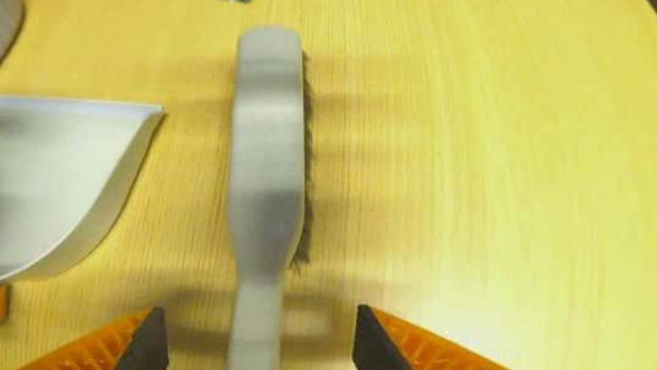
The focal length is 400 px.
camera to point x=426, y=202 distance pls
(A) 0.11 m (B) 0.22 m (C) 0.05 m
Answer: (B)
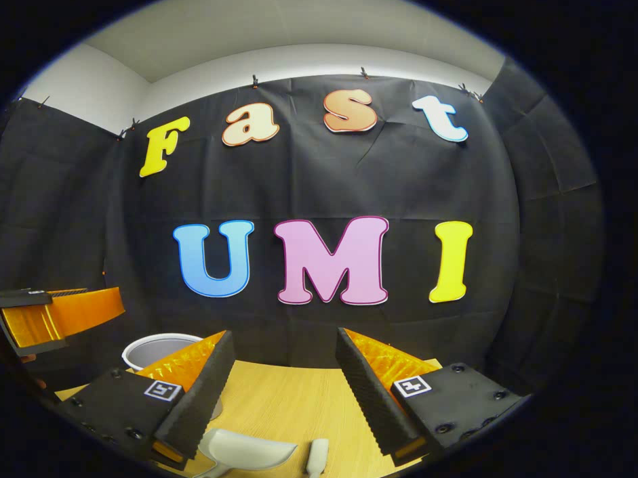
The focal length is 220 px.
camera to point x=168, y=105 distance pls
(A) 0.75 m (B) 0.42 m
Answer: (A)
